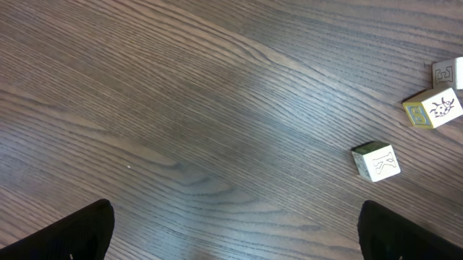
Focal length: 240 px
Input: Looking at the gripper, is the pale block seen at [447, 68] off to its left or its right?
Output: Right
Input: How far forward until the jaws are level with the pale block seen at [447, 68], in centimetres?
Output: Approx. 16.5 centimetres
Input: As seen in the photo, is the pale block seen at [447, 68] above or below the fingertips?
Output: Above
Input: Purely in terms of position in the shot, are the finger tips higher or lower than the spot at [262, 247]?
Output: Higher
